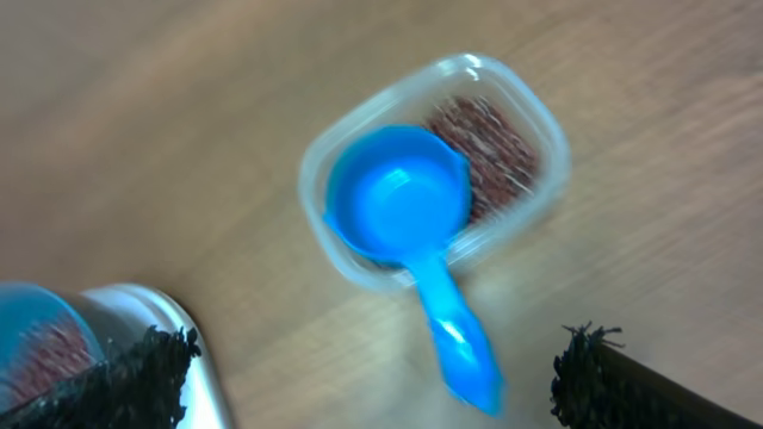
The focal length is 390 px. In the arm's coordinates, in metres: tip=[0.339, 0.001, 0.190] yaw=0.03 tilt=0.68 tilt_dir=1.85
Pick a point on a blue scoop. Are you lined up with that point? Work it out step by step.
Blue scoop: at (398, 196)
Where the gripper would land if it went straight down: (423, 326)
Offset right in the picture ~ -0.019 m
Offset up in the picture ~ 0.088 m
Picture right, in the arm's axes = (cos(yaw), sin(yaw)) = (cos(0.03), sin(0.03)) = (1.000, 0.030)
Picture up, in the arm's axes = (-sin(yaw), cos(yaw)) = (-0.030, 1.000)
Move = offset right * picture right + offset up * picture up = -0.019 * (1.000, 0.030) + 0.088 * (-0.030, 1.000) = (-0.022, 0.087) m
Target = tip + move = (0.339, 0.001) + (-0.022, 0.087) = (0.317, 0.088) m
Distance to move = sqrt((-0.022)**2 + 0.087**2) = 0.090 m
Lined up (within 0.02 m)? 0.090 >= 0.02, so no
